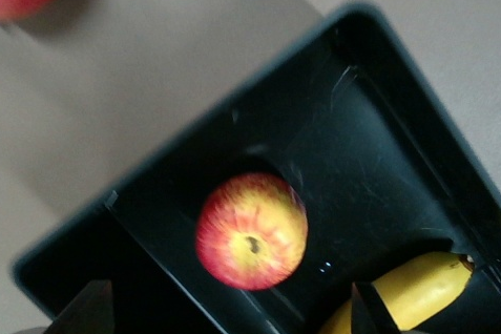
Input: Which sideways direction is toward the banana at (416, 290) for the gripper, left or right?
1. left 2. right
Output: 2
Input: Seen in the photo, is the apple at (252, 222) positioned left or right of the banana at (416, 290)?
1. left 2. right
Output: 1
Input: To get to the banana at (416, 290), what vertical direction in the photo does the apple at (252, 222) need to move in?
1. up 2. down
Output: 2
